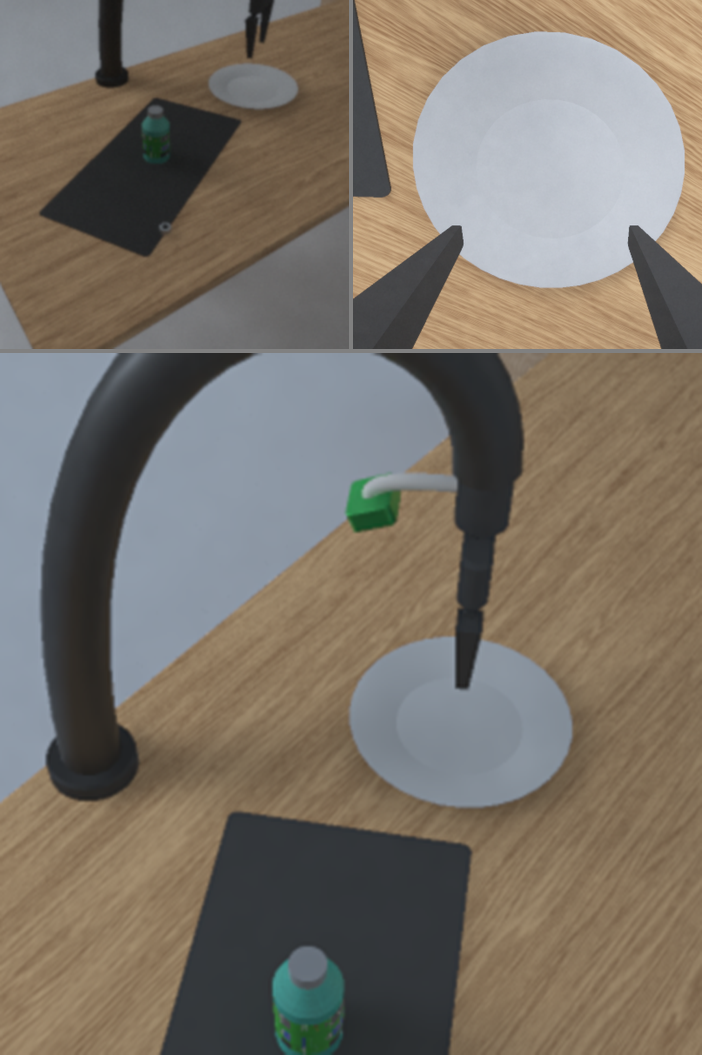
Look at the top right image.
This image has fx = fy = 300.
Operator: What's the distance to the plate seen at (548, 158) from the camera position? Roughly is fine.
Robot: ~27 cm.
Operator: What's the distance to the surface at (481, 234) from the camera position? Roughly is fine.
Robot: ~29 cm.
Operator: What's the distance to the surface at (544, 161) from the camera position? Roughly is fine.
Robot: ~27 cm.
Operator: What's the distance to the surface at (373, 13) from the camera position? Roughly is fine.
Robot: ~25 cm.
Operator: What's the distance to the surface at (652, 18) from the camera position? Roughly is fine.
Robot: ~22 cm.
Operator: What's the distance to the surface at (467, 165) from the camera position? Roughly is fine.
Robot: ~28 cm.
